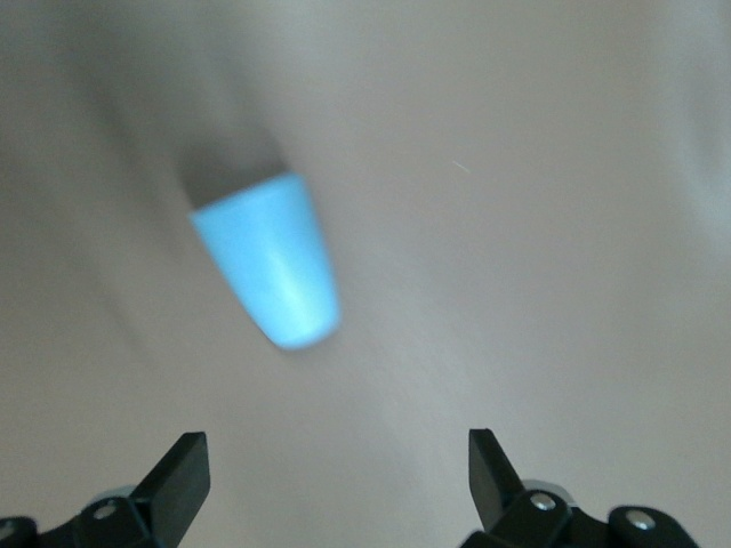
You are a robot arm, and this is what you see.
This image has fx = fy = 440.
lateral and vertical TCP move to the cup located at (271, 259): Left 0.05 m, then up 0.06 m
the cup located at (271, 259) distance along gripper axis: 0.13 m
